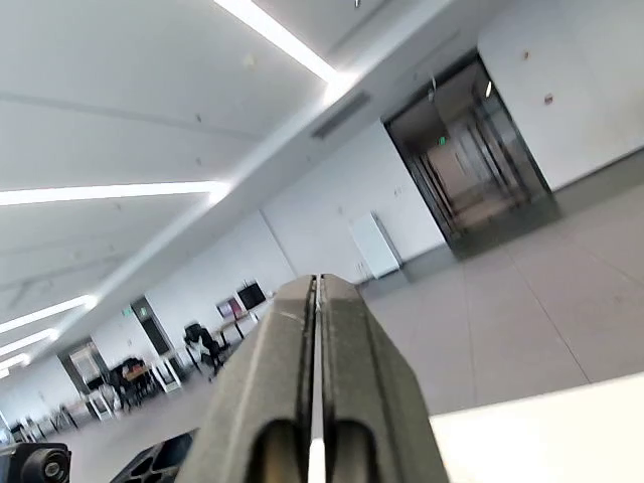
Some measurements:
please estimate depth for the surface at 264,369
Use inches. 2.4 in
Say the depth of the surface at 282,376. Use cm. 6.1 cm
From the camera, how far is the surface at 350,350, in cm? 6.3 cm
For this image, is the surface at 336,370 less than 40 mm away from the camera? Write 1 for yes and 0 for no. 0
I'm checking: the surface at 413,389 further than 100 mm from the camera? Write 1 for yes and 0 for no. 0
